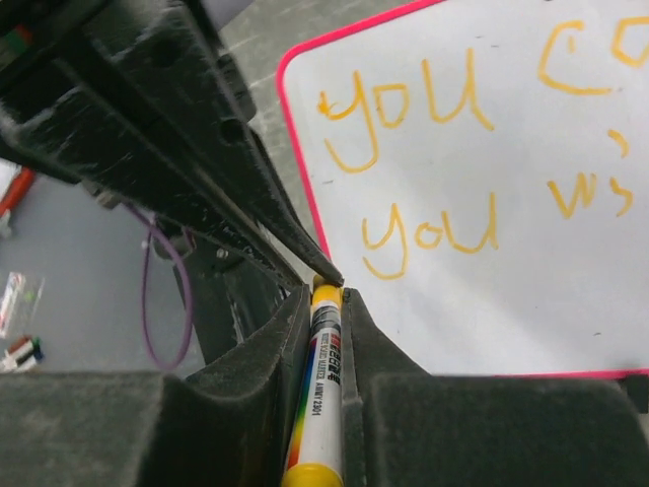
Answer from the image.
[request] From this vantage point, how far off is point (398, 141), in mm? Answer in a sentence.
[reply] Point (398, 141) lies at roughly 309 mm from the camera.
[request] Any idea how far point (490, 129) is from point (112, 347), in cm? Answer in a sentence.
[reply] distance from point (490, 129) to point (112, 347) is roughly 52.3 cm
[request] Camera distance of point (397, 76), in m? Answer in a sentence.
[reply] Looking through the camera, point (397, 76) is about 0.296 m away.
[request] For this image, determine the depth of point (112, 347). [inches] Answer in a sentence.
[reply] Point (112, 347) has a depth from the camera of 22.6 in.
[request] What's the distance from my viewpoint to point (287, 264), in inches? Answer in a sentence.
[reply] From where the picture was taken, point (287, 264) is about 6.7 in away.
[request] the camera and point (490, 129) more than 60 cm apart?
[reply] Nope.
